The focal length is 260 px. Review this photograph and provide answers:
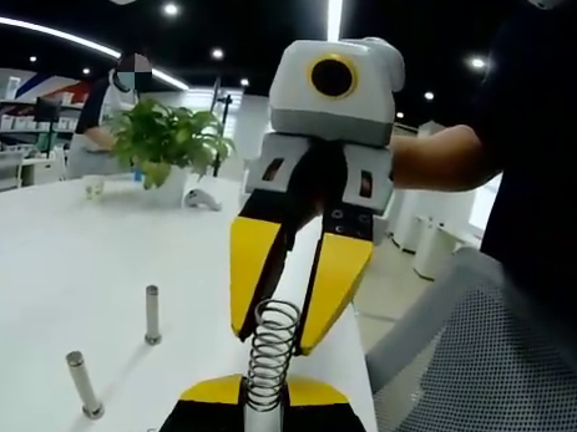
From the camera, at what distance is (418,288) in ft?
9.21

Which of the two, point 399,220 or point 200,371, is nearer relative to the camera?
point 200,371

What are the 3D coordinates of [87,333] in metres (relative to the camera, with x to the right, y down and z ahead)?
(-0.189, 0.104, 0.177)

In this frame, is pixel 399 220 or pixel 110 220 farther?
pixel 399 220

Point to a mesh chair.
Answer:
[499, 395]

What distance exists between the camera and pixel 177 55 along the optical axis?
146.59 inches

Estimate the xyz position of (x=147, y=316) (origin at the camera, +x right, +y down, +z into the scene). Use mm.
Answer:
(-123, 85, 194)

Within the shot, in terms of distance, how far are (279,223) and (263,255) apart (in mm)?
18

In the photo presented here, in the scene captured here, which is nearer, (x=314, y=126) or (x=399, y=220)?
(x=314, y=126)

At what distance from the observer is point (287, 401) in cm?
7.4

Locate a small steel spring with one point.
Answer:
[271,354]

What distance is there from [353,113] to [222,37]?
168.49 inches

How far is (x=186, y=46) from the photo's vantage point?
11.445 feet

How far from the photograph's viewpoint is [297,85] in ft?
0.47

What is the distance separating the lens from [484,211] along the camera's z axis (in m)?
3.26

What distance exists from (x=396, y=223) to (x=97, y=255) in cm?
489.9

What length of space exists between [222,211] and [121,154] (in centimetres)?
36.6

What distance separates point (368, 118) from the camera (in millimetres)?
144

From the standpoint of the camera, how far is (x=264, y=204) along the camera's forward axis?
0.387 feet
